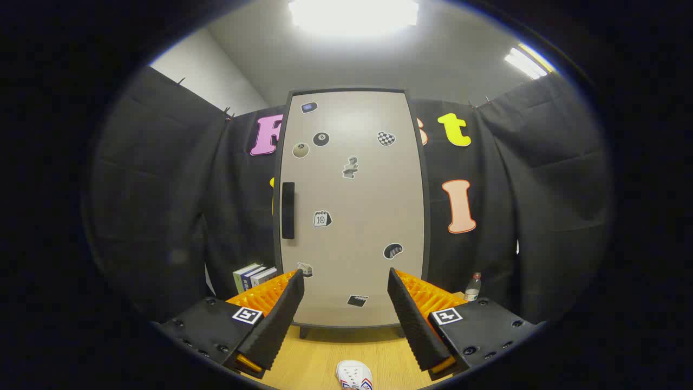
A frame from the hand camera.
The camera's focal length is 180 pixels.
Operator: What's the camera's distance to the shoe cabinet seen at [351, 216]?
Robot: The shoe cabinet seen at [351, 216] sits about 40.2 centimetres away.
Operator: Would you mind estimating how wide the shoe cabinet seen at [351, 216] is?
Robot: That'd be about 34.8 centimetres.
